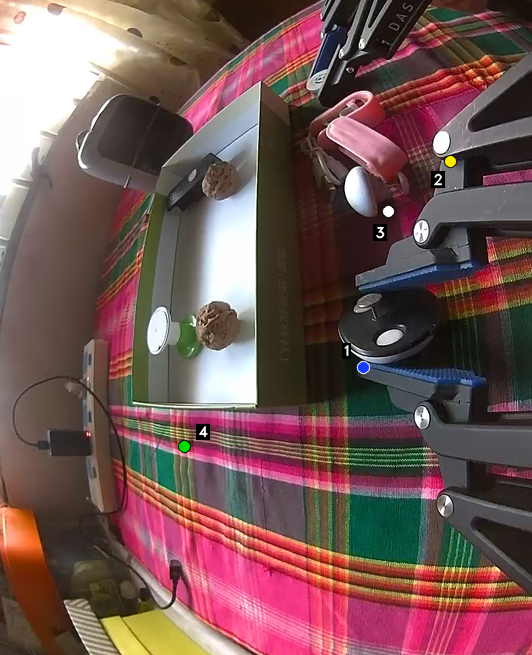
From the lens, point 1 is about 0.107 metres away.
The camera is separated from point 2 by 0.060 metres.
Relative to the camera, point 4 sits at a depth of 0.218 metres.
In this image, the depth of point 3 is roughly 0.131 metres.
